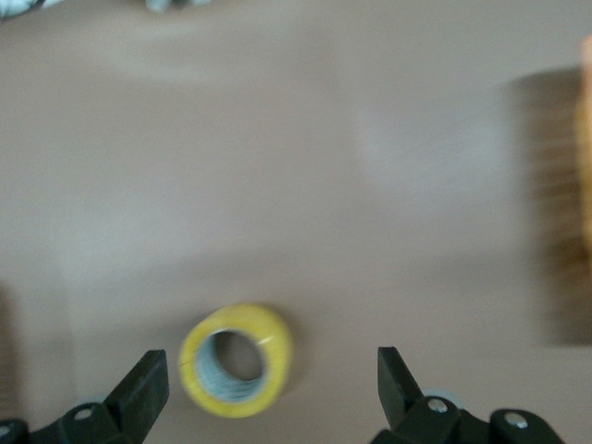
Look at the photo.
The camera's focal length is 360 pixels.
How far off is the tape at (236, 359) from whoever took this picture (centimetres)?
41.2 centimetres.
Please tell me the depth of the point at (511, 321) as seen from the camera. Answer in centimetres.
37.6 centimetres.
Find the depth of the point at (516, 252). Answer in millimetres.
372 millimetres.
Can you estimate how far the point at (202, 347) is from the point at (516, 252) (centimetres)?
34.6 centimetres.
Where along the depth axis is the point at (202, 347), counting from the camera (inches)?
15.0 inches.
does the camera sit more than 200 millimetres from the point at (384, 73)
Yes.
